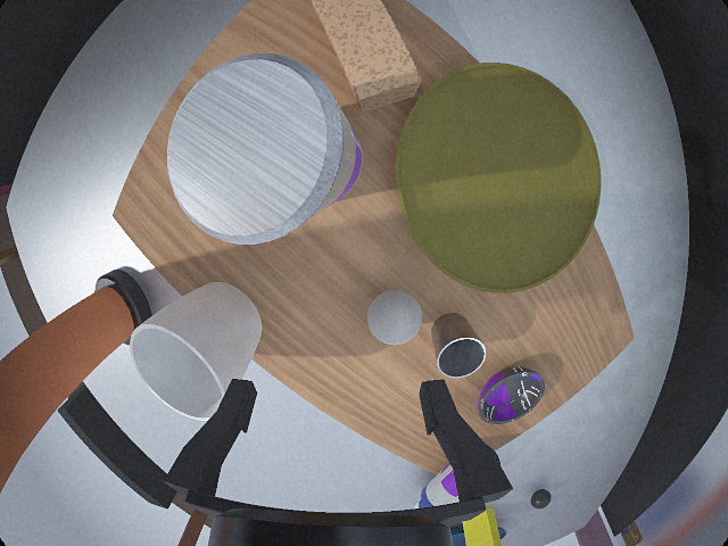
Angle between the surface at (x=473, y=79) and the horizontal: 24 degrees
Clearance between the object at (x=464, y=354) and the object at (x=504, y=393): 49 mm
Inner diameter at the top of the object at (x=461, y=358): 35 mm
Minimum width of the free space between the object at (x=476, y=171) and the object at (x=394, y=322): 28 mm
